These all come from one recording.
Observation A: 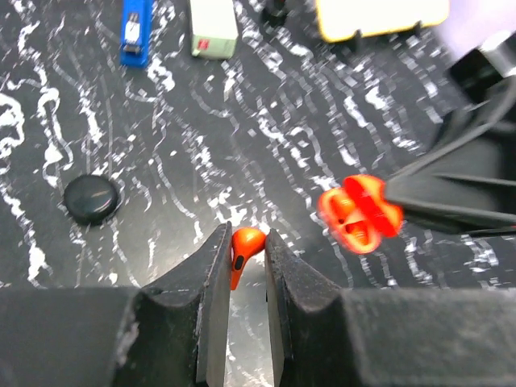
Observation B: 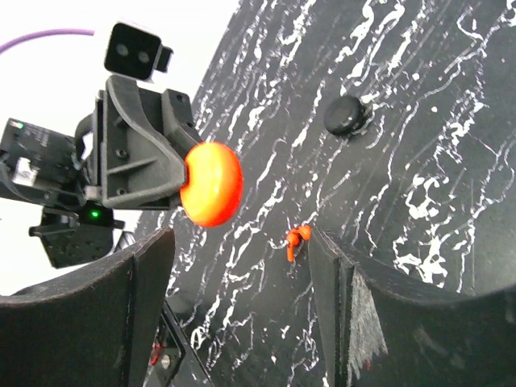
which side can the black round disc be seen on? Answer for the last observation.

right

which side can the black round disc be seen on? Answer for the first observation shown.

left

